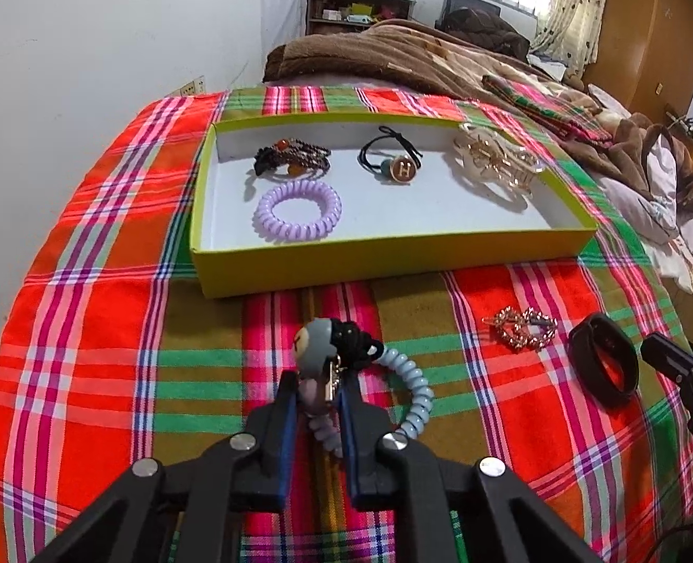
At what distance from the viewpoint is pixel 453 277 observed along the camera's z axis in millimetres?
183

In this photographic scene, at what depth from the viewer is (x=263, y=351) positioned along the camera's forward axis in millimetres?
143

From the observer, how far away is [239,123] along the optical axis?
22.2 centimetres

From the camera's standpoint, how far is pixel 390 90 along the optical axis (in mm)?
362

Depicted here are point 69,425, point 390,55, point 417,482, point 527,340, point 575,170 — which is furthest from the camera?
point 390,55

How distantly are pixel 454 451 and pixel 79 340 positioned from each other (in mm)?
196

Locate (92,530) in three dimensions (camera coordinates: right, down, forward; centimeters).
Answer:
(-5.2, 5.2, 3.5)

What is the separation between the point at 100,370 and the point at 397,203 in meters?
0.21

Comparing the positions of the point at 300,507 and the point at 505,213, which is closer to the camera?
the point at 300,507

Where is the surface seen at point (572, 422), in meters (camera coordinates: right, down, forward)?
(0.128, 0.075, 0.133)

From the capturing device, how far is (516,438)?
5.00 inches

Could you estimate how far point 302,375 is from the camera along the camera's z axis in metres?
0.11

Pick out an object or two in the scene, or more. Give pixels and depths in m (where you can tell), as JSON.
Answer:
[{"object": "H-charm tie", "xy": [392, 157]}, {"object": "yellow-green tray", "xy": [373, 267], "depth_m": 0.162}, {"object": "purple coil tie", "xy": [298, 204]}, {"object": "beaded tie", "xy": [292, 157]}, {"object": "pale blue coil hair tie", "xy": [418, 398]}, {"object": "gold rhinestone clip", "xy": [525, 327], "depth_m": 0.167}]

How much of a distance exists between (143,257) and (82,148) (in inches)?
31.52

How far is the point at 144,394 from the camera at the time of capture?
11.9 cm

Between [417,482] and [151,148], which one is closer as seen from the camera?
[417,482]

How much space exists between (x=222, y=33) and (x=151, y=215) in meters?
1.34

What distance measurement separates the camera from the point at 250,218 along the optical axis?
19.1 cm
